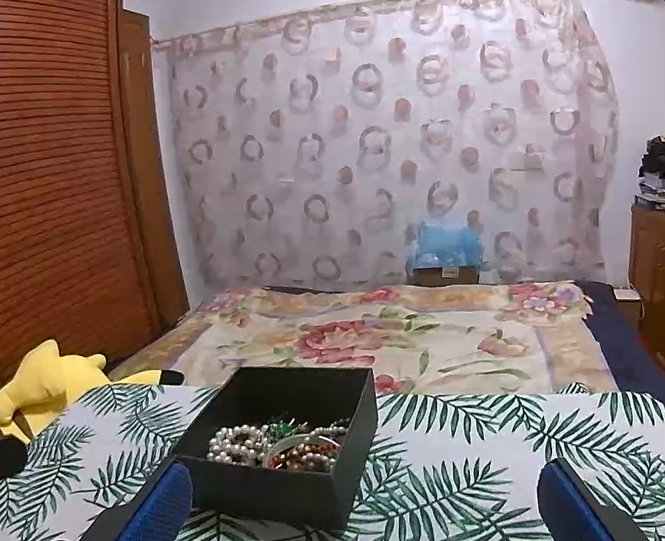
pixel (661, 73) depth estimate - 5 feet.
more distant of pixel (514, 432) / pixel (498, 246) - Pixel (498, 246).
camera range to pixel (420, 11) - 6 feet.
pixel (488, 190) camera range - 7 feet.
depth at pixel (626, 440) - 1 foot.
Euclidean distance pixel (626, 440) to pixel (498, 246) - 6 feet.
